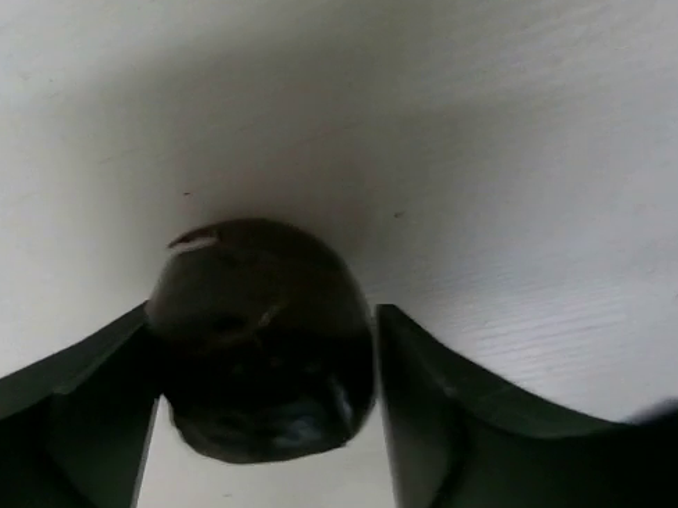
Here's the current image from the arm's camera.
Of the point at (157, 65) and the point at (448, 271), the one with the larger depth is the point at (448, 271).
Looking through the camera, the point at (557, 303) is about 161 mm away.
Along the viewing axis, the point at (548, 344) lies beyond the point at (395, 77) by 62 mm.
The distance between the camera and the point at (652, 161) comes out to 125 mm.
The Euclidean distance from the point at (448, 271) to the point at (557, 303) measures 34 mm.
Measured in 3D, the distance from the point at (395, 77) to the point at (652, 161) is 61 mm.
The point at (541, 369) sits 186 mm from the camera.
